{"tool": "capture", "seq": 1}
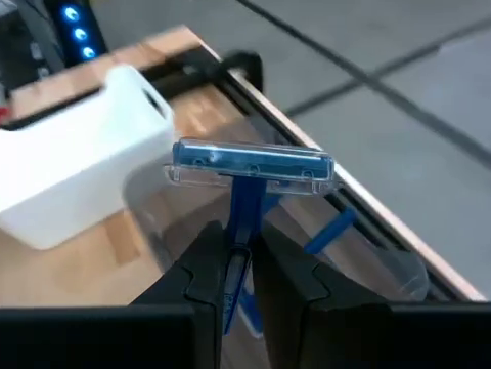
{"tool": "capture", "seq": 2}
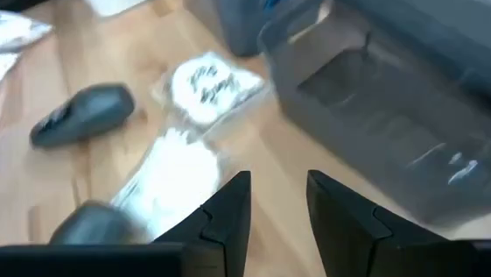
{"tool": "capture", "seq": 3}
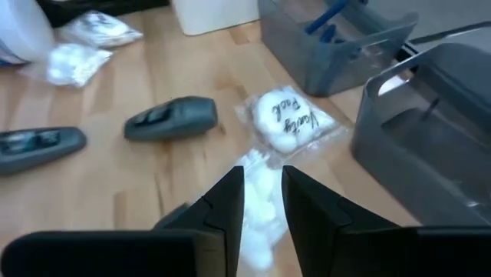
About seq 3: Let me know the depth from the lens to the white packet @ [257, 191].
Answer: 22.0 cm
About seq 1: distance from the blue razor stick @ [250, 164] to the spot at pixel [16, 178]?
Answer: 36.4 cm
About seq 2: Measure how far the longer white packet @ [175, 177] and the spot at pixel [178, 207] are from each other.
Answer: 2.4 cm
